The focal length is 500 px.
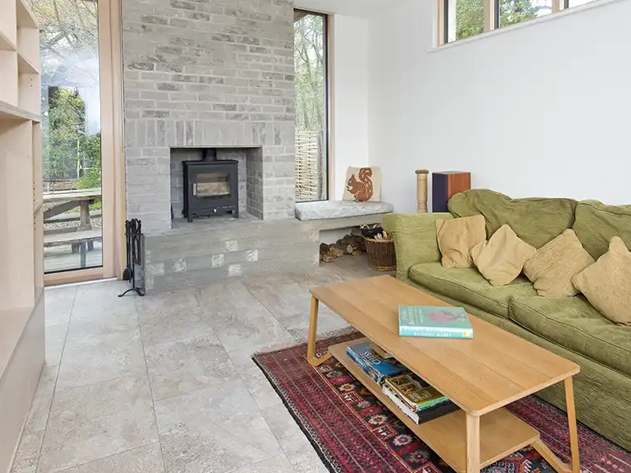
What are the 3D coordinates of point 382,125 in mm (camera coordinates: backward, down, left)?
(-5448, -1222, -755)

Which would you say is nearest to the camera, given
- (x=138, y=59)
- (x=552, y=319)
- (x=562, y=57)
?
(x=552, y=319)

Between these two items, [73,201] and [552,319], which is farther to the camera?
[73,201]

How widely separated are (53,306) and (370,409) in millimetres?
2801

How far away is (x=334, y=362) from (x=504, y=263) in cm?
123

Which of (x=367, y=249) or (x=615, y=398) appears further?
(x=367, y=249)

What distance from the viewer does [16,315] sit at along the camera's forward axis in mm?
2488

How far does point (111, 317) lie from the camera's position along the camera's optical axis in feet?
12.1

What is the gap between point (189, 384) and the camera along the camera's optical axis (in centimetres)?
264

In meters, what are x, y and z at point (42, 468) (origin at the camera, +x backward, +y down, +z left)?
(-1.98, 0.89, 1.04)

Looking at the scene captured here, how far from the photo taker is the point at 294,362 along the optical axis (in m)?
2.82

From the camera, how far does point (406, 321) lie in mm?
2083

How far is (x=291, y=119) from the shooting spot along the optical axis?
5015 mm

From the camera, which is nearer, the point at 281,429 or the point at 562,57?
the point at 281,429

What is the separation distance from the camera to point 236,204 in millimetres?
5083

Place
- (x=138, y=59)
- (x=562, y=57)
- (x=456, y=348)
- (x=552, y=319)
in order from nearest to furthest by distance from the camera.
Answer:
(x=456, y=348), (x=552, y=319), (x=562, y=57), (x=138, y=59)

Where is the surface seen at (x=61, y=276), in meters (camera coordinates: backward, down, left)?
(-4.56, 0.35, 2.22)

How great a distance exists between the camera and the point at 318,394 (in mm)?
2452

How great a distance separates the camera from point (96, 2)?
176 inches

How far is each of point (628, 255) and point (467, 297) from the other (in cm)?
88

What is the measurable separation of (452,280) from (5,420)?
233 cm

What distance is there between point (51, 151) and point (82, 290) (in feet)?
3.99

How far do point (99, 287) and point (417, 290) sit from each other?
2.97 metres
